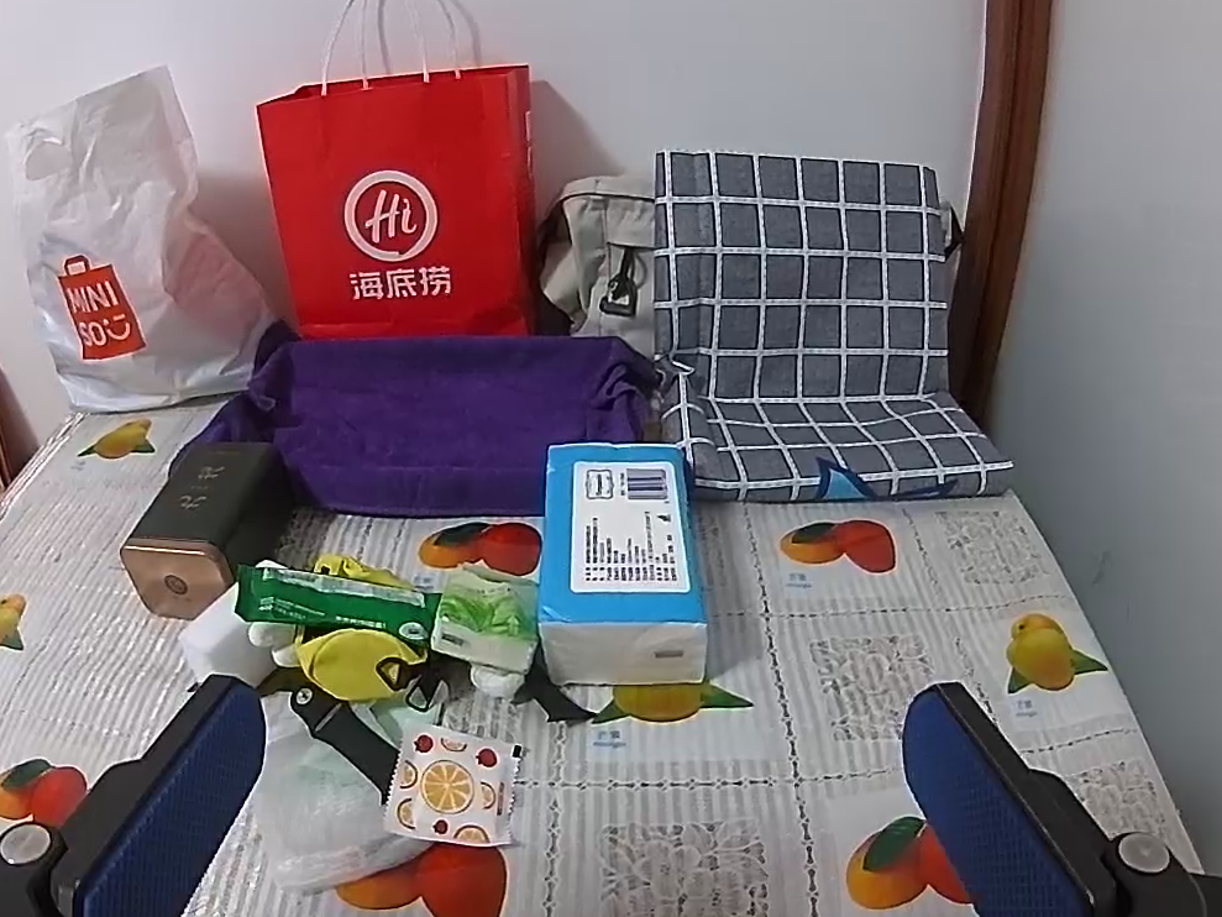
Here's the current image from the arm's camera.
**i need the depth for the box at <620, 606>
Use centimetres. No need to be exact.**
39

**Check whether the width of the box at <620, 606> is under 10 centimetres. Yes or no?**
yes

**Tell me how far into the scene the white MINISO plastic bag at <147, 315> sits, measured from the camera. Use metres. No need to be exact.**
0.59

